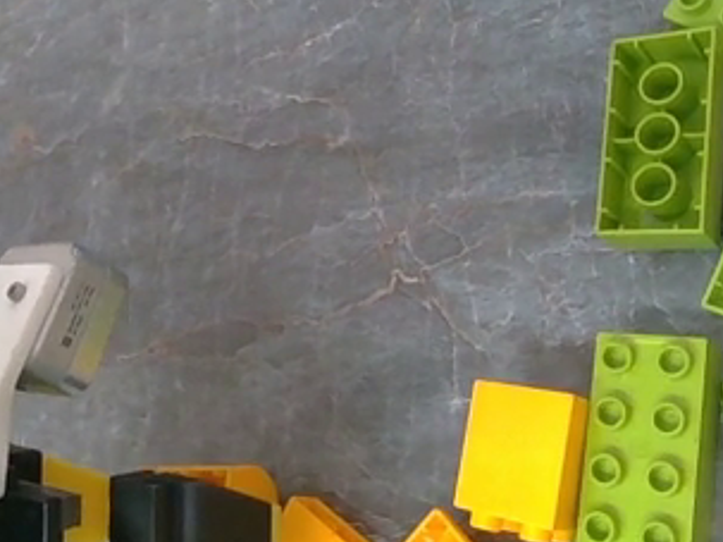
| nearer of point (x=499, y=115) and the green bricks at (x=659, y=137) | green bricks at (x=659, y=137) |
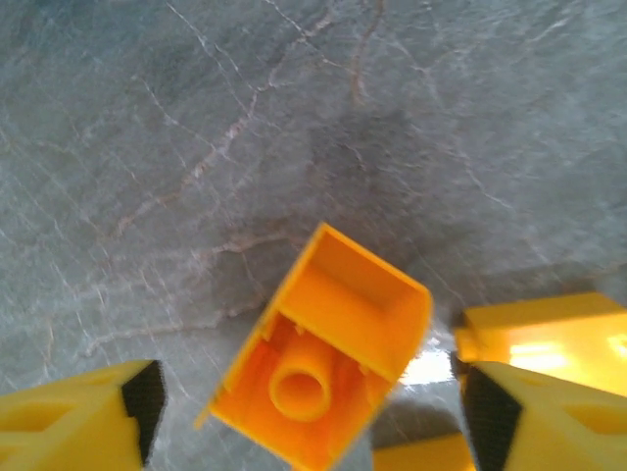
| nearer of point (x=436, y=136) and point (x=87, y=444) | point (x=87, y=444) |
